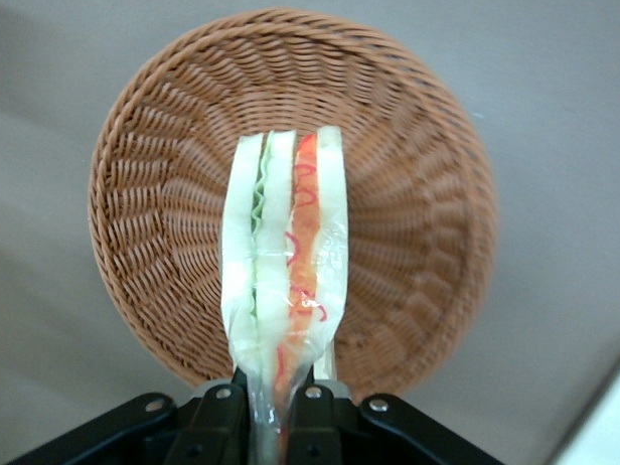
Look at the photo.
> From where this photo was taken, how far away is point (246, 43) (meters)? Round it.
0.26
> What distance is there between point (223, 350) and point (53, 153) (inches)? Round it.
9
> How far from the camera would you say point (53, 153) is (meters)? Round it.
0.35
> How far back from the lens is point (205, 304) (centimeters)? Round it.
35
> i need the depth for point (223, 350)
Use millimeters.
333
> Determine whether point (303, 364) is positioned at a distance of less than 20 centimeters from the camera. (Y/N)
Y.
